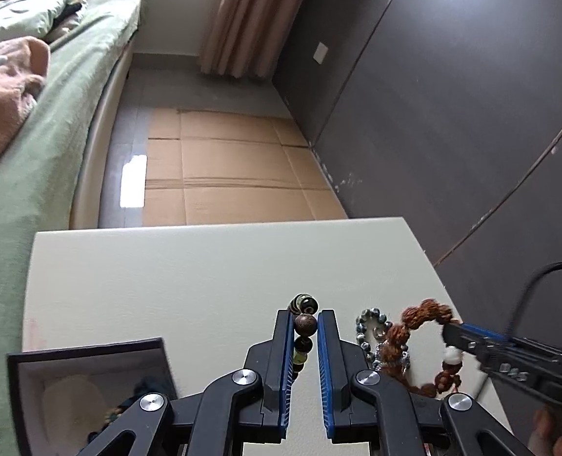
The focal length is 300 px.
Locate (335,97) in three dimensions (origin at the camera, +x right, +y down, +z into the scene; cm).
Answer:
(21.4, -53.1, 112.3)

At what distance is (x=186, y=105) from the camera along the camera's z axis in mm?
1253

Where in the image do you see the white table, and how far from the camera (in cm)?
[204,273], 25.6 cm

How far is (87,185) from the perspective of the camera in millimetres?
505

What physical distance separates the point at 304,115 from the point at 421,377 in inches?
51.39

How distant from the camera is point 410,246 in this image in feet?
1.192

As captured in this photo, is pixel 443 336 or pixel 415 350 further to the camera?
pixel 415 350

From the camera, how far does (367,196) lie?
3.223ft

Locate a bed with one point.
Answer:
(9,195)

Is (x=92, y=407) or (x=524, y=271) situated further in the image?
(x=524, y=271)

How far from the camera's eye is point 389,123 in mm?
869

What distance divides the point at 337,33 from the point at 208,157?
29.77 inches

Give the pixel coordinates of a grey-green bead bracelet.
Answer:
(370, 322)

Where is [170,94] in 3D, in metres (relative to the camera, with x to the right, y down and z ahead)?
(-0.538, -0.641, 1.277)

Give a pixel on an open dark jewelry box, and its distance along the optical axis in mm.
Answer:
(96, 390), 140 mm

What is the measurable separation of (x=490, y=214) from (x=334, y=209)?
1.923 ft

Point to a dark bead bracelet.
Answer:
(305,325)

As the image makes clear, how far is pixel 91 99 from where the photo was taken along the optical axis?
0.483 m

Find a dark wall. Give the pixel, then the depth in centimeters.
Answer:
(496, 98), 52.6 centimeters

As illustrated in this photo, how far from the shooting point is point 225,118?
1.270 meters

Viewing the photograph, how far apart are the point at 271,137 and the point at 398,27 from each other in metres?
0.704

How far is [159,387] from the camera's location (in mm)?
157

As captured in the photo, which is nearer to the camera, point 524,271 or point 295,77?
point 524,271
